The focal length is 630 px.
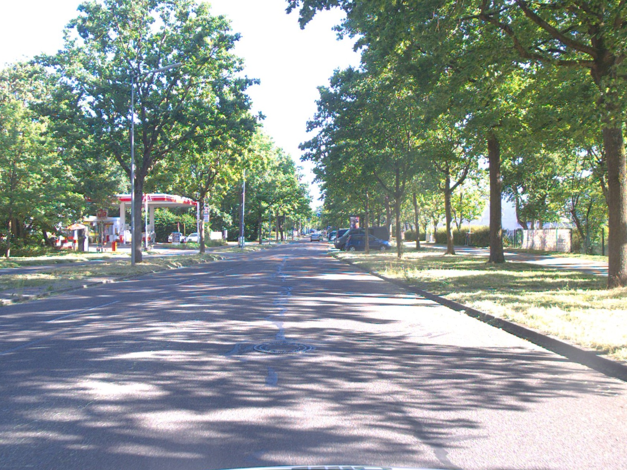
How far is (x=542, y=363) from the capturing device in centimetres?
775

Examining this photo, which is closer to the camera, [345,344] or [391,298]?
[345,344]

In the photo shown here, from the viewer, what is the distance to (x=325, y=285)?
1853cm

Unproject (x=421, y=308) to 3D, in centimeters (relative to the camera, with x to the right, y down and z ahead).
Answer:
(227, 145, 1325)

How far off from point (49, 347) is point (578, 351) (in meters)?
7.28

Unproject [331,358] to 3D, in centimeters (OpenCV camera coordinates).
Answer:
(22, 146, 783)

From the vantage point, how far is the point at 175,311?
40.3 feet

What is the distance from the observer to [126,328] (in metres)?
10.2

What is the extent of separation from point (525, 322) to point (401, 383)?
15.8 feet

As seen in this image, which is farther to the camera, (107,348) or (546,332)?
(546,332)

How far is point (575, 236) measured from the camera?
38.4 m

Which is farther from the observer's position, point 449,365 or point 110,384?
point 449,365

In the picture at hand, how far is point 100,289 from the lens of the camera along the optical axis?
782 inches

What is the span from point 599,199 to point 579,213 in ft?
4.61

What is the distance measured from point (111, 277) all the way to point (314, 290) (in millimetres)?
10837

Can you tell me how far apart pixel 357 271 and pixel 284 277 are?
4725 mm

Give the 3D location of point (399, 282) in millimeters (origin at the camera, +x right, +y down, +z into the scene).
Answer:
(2698, 1411, 19934)

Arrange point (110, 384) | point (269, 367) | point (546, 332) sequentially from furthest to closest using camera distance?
point (546, 332) > point (269, 367) > point (110, 384)

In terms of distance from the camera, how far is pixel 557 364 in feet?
25.2

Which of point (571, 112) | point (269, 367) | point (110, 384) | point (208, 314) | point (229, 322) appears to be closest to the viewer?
point (110, 384)

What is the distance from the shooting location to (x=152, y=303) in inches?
566

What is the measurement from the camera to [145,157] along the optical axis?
3180 cm

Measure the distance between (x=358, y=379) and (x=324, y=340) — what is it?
2.27 m
